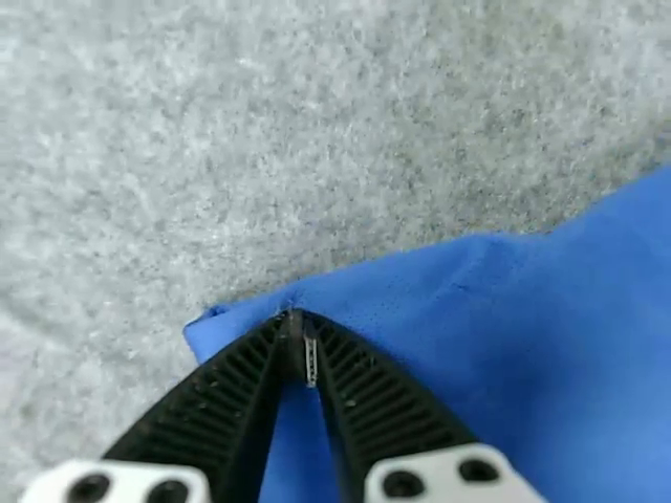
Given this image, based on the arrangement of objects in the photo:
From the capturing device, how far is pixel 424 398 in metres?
0.094

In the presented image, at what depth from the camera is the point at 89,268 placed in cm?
12.4

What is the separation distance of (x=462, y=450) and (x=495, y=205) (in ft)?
0.249

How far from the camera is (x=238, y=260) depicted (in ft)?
0.418

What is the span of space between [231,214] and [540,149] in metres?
0.088

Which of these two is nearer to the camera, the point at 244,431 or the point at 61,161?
the point at 244,431

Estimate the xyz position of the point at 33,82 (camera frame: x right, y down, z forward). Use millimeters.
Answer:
(-72, -40, 118)

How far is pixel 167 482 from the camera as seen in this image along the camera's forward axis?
0.073m

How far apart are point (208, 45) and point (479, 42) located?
7.2 centimetres

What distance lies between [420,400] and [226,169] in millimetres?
74

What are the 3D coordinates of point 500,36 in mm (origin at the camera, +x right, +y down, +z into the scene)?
(48, -57, 130)

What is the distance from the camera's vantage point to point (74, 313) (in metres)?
0.124

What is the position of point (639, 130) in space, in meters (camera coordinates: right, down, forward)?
(0.091, -0.033, 0.138)

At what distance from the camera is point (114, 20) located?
118 mm

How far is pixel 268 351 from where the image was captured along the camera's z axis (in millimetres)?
112

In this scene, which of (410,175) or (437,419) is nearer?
(437,419)

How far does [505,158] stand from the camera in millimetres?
134

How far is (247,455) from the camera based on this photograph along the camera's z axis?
0.090 m

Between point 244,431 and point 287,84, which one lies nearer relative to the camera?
point 244,431

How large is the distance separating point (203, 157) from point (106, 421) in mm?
74

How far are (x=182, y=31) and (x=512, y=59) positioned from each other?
0.087 m
